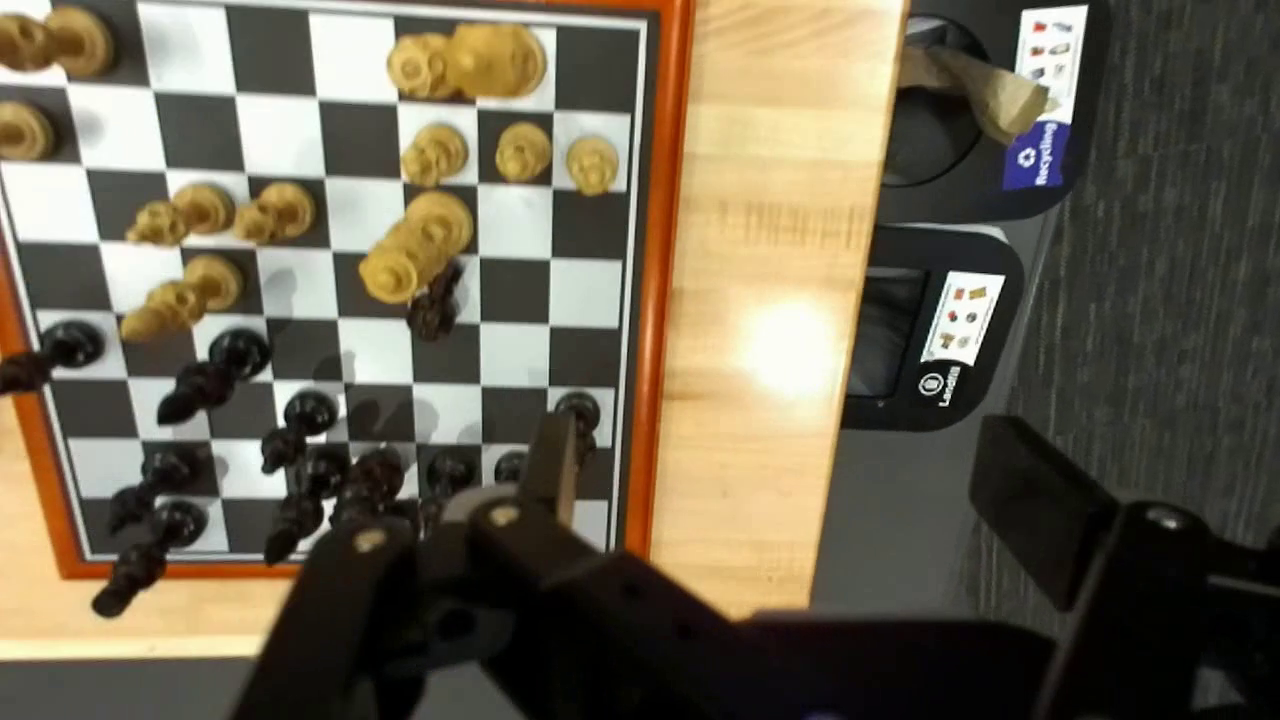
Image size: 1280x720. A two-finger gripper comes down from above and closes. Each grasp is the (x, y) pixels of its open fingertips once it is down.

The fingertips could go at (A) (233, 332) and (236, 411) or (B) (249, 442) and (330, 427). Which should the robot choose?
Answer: B

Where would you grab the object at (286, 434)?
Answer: [[291, 471], [293, 399]]

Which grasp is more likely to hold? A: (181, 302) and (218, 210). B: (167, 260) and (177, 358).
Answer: B

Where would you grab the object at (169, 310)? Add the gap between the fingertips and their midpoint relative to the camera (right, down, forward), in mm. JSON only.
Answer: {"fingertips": [[123, 272], [217, 344]], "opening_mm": 50, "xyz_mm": [-223, -24, 348]}

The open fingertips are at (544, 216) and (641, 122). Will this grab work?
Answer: Yes

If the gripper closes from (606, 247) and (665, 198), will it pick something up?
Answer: No

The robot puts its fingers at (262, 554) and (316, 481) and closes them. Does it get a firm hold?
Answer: Yes

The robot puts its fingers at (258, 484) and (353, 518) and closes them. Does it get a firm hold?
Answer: No

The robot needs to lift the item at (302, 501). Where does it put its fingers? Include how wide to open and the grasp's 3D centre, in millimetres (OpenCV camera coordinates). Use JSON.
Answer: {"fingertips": [[246, 504], [341, 535]], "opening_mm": 50, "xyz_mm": [-185, 85, 391]}

